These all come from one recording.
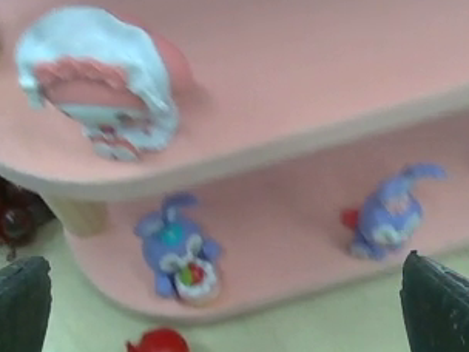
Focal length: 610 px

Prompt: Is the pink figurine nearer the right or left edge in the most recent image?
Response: left

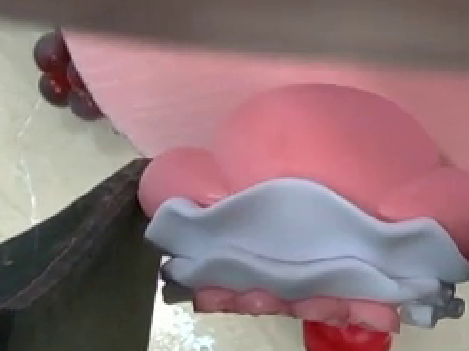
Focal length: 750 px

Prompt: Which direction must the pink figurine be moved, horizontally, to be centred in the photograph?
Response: left

